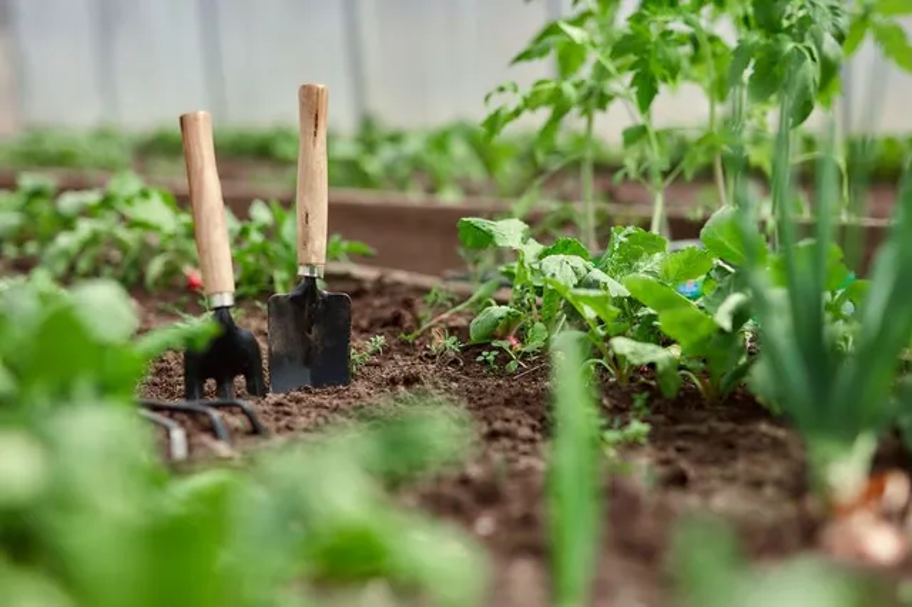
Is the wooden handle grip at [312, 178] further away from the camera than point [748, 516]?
Yes.

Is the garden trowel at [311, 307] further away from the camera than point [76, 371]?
Yes.

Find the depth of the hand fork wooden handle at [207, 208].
Roughly 1100 mm from the viewpoint.

